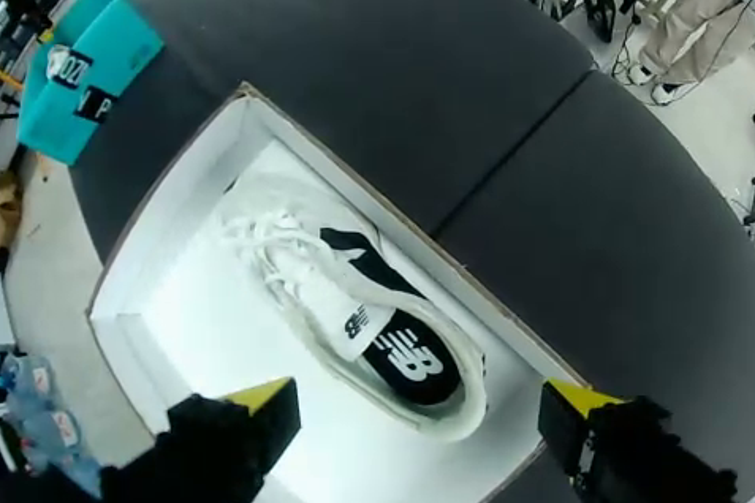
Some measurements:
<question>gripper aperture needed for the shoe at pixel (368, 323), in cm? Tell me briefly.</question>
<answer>8.4 centimeters, roughly.</answer>
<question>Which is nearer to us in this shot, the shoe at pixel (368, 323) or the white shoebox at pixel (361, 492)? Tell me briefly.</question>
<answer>The shoe.</answer>
